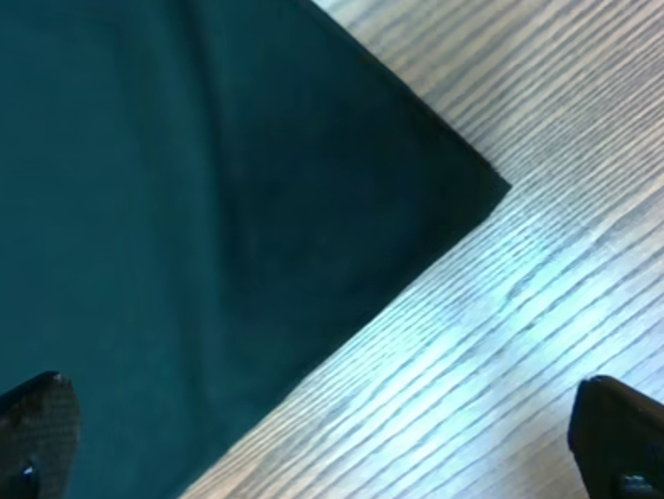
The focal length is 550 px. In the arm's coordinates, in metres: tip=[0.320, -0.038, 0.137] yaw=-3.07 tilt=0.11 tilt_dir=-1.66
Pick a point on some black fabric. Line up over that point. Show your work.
Black fabric: at (132, 187)
Going straight down, the gripper lands at: (319, 180)
Offset right in the picture ≈ -0.080 m
Offset up in the picture ≈ -0.004 m
Picture right, in the arm's axes = (cos(yaw), sin(yaw)) = (cos(-3.07), sin(-3.07)) = (-0.997, -0.072)
Picture up, in the arm's axes = (-sin(yaw), cos(yaw)) = (0.072, -0.997)
Move = offset right × picture right + offset up × picture up = -0.080 × (-0.997, -0.072) + (-0.004) × (0.072, -0.997) = (0.079, 0.010) m
Goal = tip + move = (0.320, -0.038) + (0.079, 0.010) = (0.399, -0.028) m
Distance to move = √(0.079² + 0.010²) = 0.080 m
Already lined up (within 0.02 m)? 0.080 ≥ 0.02, so no
